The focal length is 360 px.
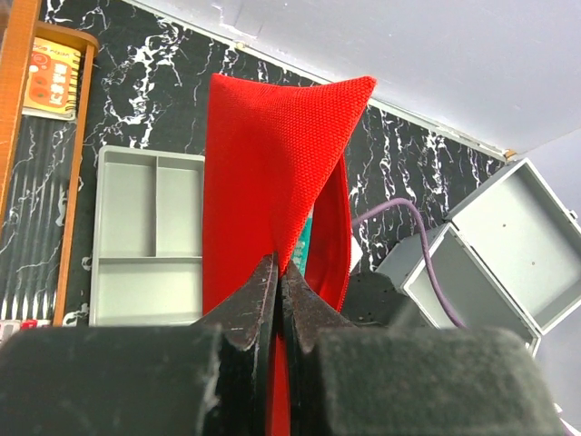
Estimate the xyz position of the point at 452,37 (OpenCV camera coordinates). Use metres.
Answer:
(0.300, -0.325, 0.626)

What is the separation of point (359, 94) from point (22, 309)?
0.45 meters

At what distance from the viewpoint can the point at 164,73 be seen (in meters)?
0.56

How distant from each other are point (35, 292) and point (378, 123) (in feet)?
2.13

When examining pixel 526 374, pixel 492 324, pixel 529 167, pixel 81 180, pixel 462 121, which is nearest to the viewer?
pixel 526 374

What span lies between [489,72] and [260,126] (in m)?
0.73

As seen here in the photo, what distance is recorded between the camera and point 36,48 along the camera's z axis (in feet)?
1.53

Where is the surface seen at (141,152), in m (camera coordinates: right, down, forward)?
(-0.192, -0.092, 0.477)

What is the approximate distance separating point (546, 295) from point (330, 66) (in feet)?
1.91

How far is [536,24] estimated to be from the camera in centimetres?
59.0

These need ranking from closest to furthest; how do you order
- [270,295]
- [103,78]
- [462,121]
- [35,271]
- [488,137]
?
1. [270,295]
2. [35,271]
3. [103,78]
4. [462,121]
5. [488,137]

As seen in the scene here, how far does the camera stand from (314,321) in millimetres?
82

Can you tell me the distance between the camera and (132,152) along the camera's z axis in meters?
0.47

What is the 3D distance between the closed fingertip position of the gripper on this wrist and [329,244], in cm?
4.6

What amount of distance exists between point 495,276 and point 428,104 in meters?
0.41

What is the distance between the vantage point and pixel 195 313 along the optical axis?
477 mm

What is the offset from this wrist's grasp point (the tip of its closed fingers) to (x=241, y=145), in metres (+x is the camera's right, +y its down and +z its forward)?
(-0.016, -0.051, 0.002)

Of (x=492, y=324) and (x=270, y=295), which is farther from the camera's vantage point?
(x=492, y=324)

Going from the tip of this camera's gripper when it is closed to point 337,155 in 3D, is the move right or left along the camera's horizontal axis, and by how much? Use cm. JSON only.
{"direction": "right", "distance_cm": 2.0}

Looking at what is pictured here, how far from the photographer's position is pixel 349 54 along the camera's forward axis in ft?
2.23

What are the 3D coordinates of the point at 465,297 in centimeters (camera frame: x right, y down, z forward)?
(32.7, 13.9, 63.7)

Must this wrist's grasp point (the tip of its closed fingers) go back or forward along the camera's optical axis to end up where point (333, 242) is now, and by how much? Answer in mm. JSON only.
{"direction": "forward", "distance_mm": 35}

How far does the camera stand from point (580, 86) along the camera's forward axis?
704 mm

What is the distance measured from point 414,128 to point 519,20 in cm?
25.9

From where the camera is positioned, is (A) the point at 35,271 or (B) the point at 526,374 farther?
(A) the point at 35,271

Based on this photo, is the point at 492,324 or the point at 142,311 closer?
the point at 142,311

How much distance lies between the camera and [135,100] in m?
0.53
